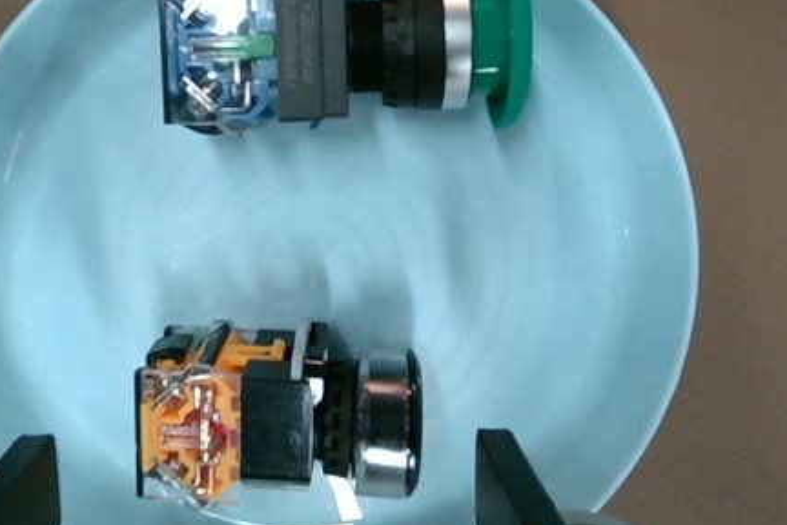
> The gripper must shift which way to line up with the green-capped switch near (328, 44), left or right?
right
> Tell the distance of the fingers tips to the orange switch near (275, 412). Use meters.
0.008
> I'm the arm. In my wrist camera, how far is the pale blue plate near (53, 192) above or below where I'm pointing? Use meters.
0.057 up
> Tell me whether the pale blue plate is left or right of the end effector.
left
